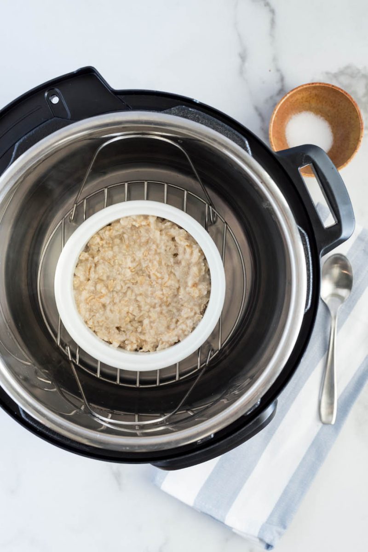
Prompt: How wide is the small brown bowl at pixel [326, 110], so I know how far to open the claw? Reply in plain English.
Response: From the image, the width of the small brown bowl at pixel [326, 110] is estimated at 8.3 centimetres.

Prompt: How wide is the spoon bowl at pixel [336, 280], so I know how far to open the claw? Reply in plain English.
Response: From the image, the width of the spoon bowl at pixel [336, 280] is estimated at 2.7 centimetres.

Prompt: How wide is the oatmeal at pixel [141, 283], so I know how far to open the claw? Reply in plain English.
Response: From the image, the width of the oatmeal at pixel [141, 283] is estimated at 11.1 centimetres.

Prompt: How wide is the white ramekin at pixel [102, 345], so I know how far to open the claw? Reply in plain English.
Response: From the image, the width of the white ramekin at pixel [102, 345] is estimated at 13.7 centimetres.

Prompt: Work out how long the spoon bowl at pixel [336, 280] is. Reply in plain English.
Response: The longest visible dimension of the spoon bowl at pixel [336, 280] is 4.4 centimetres.

